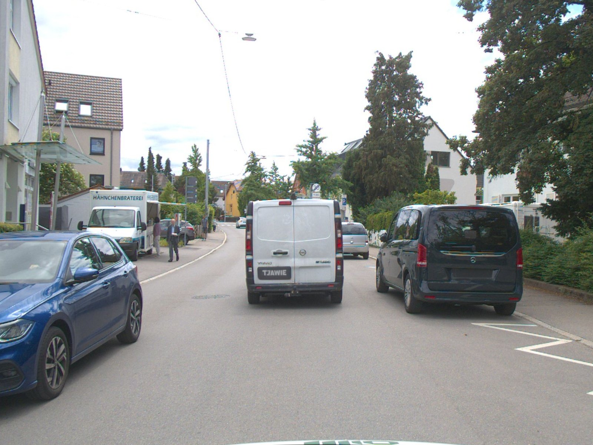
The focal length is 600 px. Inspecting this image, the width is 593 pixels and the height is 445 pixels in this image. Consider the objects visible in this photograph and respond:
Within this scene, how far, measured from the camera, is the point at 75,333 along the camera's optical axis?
5771 mm

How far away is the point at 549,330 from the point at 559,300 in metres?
3.33

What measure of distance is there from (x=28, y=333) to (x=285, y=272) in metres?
5.70

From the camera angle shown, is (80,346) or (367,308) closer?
(80,346)

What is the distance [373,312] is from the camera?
10354 mm

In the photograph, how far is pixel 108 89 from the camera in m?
51.4

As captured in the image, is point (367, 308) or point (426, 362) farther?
point (367, 308)

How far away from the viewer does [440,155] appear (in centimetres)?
7152

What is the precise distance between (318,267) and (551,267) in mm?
6220

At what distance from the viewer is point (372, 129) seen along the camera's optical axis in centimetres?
4491

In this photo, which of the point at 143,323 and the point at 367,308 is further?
the point at 367,308

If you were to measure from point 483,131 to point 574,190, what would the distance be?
4083 mm

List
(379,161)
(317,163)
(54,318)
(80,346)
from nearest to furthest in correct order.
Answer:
(54,318) < (80,346) < (317,163) < (379,161)

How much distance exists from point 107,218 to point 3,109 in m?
6.96

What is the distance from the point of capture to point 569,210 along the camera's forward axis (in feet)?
54.0

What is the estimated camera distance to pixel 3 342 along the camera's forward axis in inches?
207

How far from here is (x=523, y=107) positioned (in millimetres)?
17654

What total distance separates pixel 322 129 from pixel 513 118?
95.5 ft

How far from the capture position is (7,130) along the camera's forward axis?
19182 millimetres

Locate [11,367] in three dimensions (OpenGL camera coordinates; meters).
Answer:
(-2.50, -1.22, -5.37)

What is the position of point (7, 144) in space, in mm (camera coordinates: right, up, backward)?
(-9106, 2351, -19246)

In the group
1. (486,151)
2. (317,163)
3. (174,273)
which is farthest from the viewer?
(317,163)

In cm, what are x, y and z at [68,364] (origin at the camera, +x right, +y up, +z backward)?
(-212, -126, -566)
